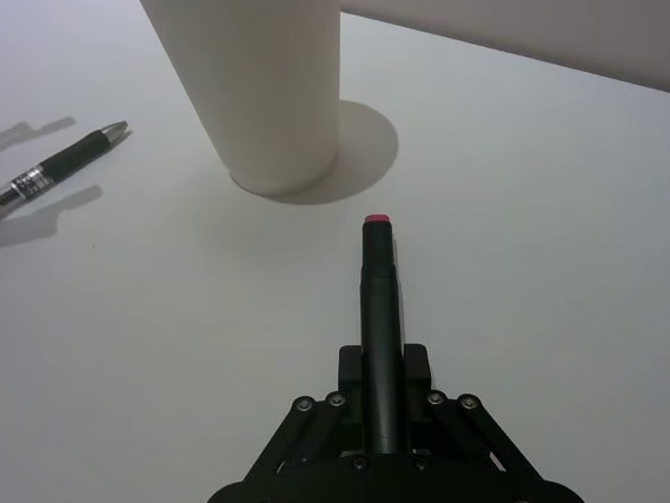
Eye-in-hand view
the white paper cup seen at (251, 73) camera depth	184 mm
foreground pick, the surface at (134, 330) vs the surface at (93, 141)	the surface at (134, 330)
the surface at (55, 100) or the surface at (257, 197) farther away	the surface at (55, 100)
distant one of the surface at (120, 93), the surface at (410, 385)	the surface at (120, 93)
the surface at (163, 263) z-depth	225 mm
Euclidean distance the surface at (93, 141) to the white paper cup seen at (251, 73)	140 mm
3D dist the surface at (134, 330) to the surface at (410, 385)	123 mm
